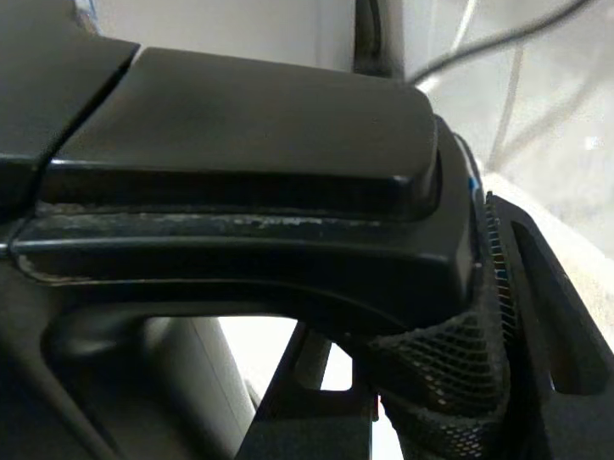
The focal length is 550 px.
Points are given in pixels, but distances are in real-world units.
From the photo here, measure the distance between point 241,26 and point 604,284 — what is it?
34.5 centimetres

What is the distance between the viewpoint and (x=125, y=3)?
1.269 feet

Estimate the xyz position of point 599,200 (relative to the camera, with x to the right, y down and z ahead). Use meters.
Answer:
(0.219, -0.023, 0.387)

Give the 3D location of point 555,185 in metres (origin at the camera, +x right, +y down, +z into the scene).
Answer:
(0.201, -0.037, 0.421)

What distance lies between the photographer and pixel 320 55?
0.501 m

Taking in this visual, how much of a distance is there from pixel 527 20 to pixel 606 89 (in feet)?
0.258

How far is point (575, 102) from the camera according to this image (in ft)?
1.220

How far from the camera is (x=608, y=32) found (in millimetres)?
326

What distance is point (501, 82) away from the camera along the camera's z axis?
430mm

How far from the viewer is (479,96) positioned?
461mm

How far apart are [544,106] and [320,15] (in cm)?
20.4

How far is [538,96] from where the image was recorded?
400 millimetres

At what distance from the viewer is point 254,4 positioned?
1.433ft

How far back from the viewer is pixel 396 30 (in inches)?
20.12

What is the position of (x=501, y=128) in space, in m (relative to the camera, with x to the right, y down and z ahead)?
(0.166, -0.087, 0.452)
